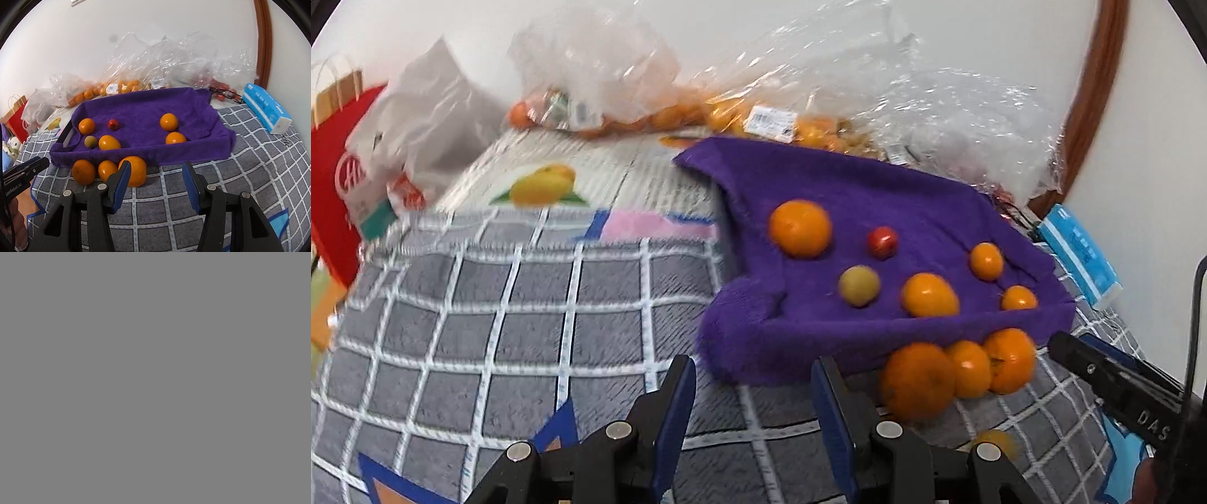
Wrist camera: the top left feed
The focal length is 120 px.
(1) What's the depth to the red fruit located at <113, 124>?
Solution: ~243 mm
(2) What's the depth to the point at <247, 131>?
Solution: ~214 mm
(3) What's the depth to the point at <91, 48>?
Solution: ~385 mm
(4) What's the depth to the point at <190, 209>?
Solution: ~121 mm
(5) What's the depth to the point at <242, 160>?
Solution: ~161 mm
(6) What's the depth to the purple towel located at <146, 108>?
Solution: ~309 mm
